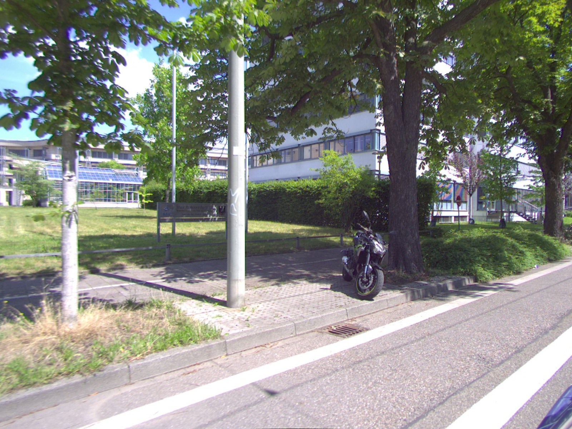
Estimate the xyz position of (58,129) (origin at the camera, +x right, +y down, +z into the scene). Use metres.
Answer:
(-2.34, -0.84, 3.74)

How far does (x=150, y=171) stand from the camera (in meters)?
24.2

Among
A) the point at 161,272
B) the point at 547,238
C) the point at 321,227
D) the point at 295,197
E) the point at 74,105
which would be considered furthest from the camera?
the point at 295,197

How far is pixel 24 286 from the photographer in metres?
6.66

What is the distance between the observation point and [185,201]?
38638mm

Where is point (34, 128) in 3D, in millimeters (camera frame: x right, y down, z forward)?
(-2697, -887, 3908)

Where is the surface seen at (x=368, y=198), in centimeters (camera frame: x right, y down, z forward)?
(460, -85, 1952)

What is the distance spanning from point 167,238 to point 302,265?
281 inches

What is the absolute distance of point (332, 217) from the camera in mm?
21705

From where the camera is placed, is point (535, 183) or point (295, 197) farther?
point (535, 183)

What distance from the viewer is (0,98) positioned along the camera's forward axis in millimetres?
3850

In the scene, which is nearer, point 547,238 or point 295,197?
point 547,238

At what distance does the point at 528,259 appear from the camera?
9669mm

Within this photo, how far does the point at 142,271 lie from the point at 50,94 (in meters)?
4.87

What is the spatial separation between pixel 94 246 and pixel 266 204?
16.3 meters

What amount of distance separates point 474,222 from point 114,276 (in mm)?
29494

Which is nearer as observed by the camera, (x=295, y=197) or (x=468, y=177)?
(x=295, y=197)

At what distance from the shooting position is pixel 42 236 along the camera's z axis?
14.5 metres

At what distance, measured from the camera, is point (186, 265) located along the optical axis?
348 inches

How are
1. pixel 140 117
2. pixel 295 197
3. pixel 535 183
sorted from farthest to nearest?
pixel 535 183 > pixel 295 197 > pixel 140 117

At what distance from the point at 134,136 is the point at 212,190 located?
28470mm

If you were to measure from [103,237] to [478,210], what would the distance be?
34796 mm

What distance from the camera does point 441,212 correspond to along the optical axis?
3247 cm
